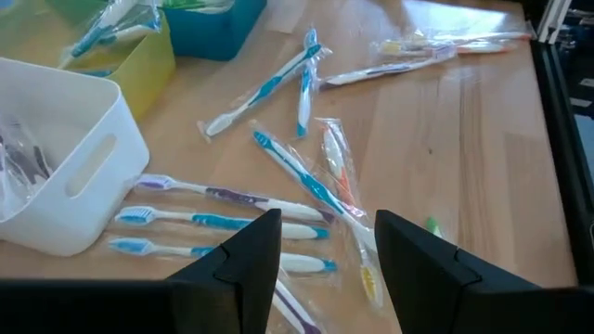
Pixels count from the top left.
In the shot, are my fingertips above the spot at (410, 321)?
Yes.
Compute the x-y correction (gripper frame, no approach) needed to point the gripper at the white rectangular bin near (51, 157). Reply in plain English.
The gripper should go 25.9cm left and 3.4cm down.
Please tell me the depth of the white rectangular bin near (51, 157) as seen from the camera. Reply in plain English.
Looks like 29.7cm.
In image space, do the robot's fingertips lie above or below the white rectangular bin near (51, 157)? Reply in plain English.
The robot's fingertips appear below the white rectangular bin near (51, 157) in the photo.
